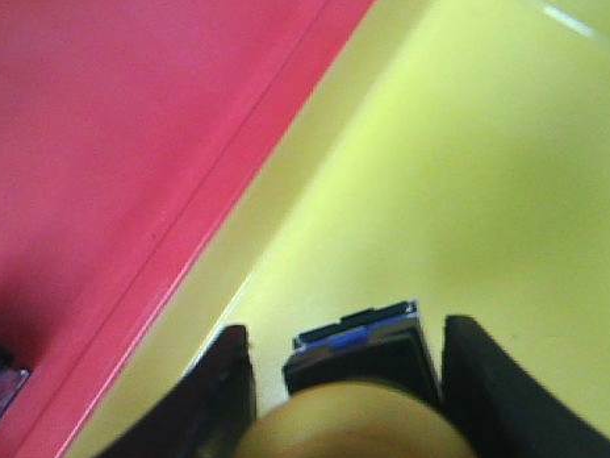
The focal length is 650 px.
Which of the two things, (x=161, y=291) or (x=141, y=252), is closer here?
(x=161, y=291)

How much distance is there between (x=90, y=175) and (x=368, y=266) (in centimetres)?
11.6

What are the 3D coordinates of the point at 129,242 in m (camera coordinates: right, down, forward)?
(-0.067, 0.005, 0.255)

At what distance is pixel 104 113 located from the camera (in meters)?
0.264

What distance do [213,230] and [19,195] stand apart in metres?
0.097

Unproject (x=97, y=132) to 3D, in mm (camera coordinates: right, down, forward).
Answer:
(-83, -39, 263)

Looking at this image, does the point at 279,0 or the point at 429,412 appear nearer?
the point at 429,412

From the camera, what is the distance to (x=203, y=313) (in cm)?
23.9

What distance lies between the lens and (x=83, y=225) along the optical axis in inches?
10.21

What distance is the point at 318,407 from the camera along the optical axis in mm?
89

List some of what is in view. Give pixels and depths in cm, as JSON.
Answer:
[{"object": "yellow button", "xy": [359, 453], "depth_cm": 8.3}, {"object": "yellow tray", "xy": [556, 198], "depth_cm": 23.0}, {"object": "red tray", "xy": [109, 92], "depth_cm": 26.5}]

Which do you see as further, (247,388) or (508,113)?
(508,113)

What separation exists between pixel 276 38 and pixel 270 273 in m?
0.093

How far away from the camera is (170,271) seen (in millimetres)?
219

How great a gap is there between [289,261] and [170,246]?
47 mm

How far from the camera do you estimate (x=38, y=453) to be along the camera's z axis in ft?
0.724

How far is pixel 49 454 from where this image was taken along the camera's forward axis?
0.220 meters

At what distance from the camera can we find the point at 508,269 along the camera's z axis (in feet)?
0.755
